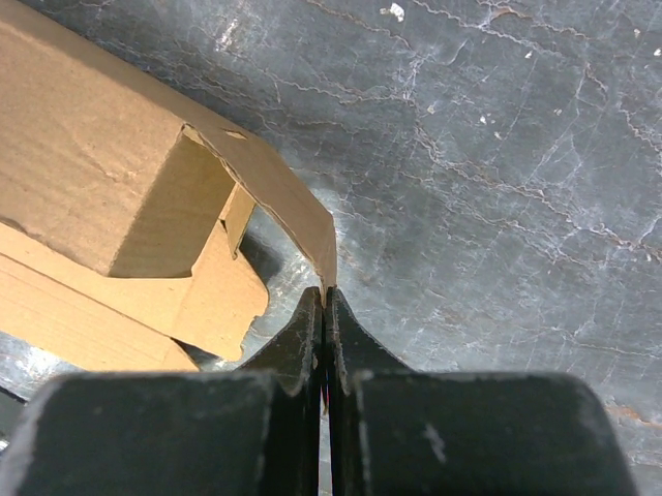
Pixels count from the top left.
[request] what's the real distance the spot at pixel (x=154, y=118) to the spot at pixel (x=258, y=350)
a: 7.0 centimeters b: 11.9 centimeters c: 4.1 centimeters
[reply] a
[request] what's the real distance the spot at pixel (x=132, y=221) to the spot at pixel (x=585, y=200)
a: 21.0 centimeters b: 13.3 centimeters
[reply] a
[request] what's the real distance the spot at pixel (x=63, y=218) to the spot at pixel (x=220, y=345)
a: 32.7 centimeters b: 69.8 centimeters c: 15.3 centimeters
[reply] c
